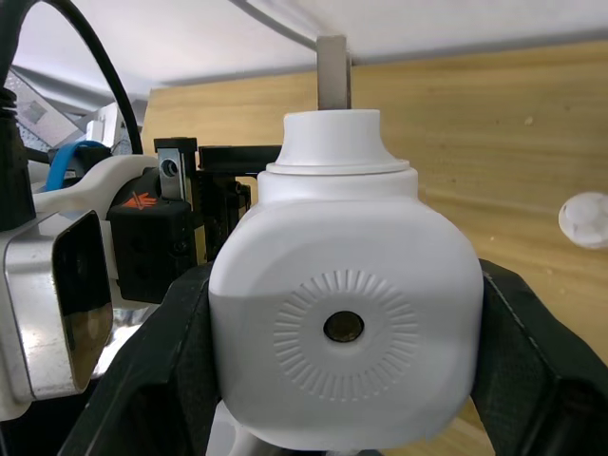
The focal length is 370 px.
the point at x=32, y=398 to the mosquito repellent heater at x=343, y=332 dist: 73 millimetres
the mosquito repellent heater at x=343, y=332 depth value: 77 millimetres
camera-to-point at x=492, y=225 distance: 235 millimetres
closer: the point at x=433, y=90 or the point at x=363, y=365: The point at x=363, y=365
